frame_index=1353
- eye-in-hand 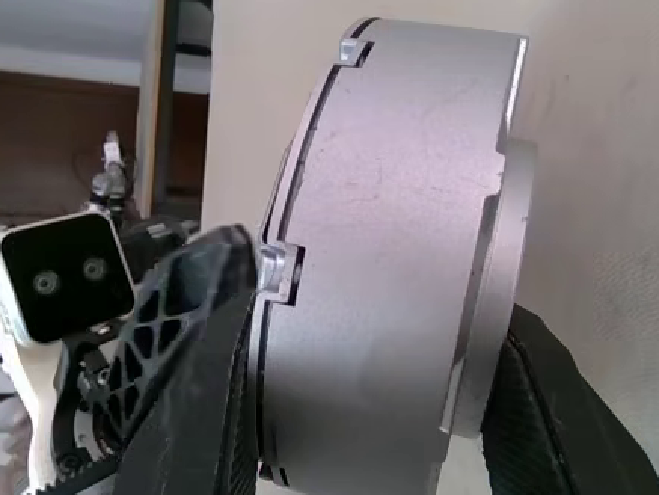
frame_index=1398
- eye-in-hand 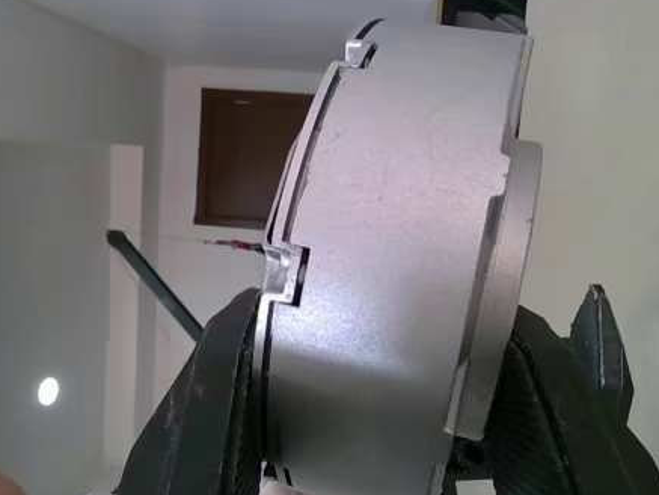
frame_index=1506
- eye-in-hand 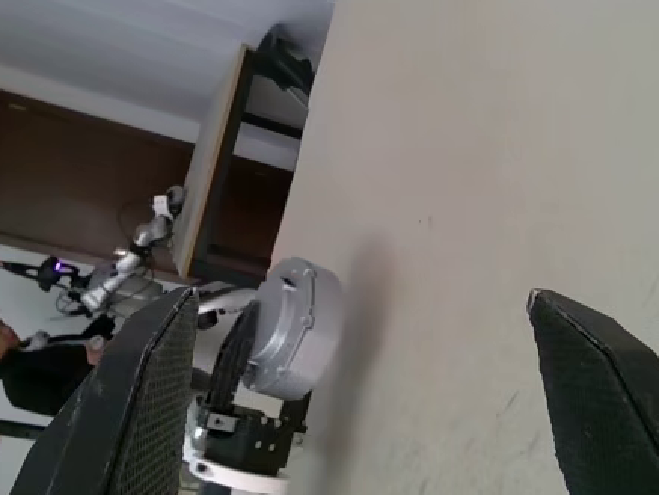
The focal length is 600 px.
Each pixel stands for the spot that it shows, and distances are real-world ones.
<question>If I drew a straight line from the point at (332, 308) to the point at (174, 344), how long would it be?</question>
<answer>A straight line from the point at (332, 308) to the point at (174, 344) would be 11.8 in long.</answer>
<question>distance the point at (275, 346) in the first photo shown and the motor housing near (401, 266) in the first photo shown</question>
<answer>From the point at (275, 346) in the first photo shown to the motor housing near (401, 266) in the first photo shown it is 0.8 in.</answer>
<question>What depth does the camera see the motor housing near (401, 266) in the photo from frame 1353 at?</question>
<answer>The z-distance from the camera to the motor housing near (401, 266) in the photo from frame 1353 is 2.9 in.</answer>
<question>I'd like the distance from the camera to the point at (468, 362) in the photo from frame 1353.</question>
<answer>The range from the camera to the point at (468, 362) in the photo from frame 1353 is 3.1 in.</answer>
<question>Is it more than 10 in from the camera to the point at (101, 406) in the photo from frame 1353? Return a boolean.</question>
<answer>False</answer>
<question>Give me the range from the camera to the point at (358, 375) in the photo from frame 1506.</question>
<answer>The range from the camera to the point at (358, 375) in the photo from frame 1506 is 15.1 in.</answer>
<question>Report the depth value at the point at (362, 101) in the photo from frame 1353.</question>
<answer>The image puts the point at (362, 101) in the photo from frame 1353 at a depth of 3.4 in.</answer>
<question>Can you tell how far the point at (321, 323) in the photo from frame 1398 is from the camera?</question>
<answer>As far as I can tell, the point at (321, 323) in the photo from frame 1398 is 3.1 in from the camera.</answer>
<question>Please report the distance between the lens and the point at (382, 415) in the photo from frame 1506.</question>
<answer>In camera coordinates, the point at (382, 415) in the photo from frame 1506 has a depth of 13.5 in.</answer>
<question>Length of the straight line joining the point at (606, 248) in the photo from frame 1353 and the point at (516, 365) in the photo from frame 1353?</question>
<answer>The estimated distance from the point at (516, 365) in the photo from frame 1353 to the point at (606, 248) in the photo from frame 1353 is 2.9 in.</answer>
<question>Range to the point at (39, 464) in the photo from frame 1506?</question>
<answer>Looking through the camera, the point at (39, 464) in the photo from frame 1506 is about 2.6 in away.</answer>
